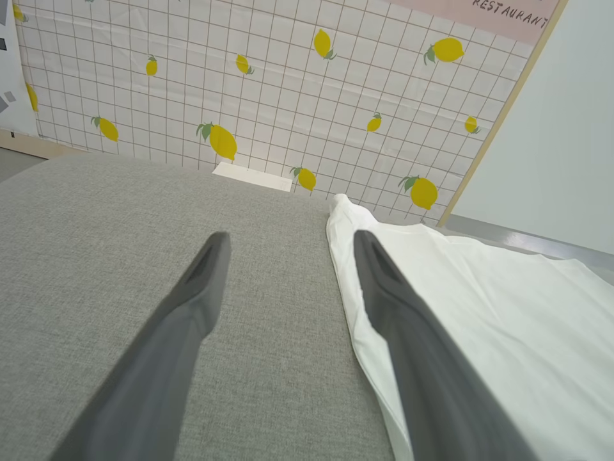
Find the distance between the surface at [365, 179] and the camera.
Somewhere near 879 mm.
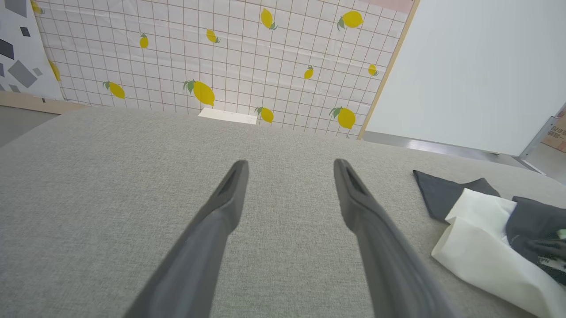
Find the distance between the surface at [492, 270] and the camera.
Somewhere near 178 mm.
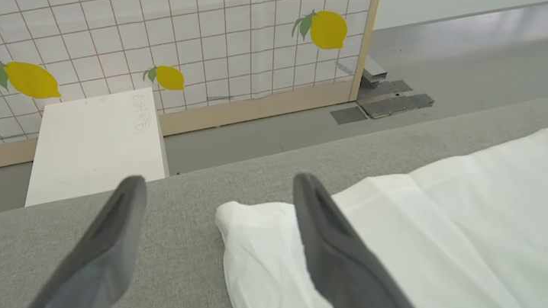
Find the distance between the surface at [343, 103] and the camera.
Somewhere near 916 mm.
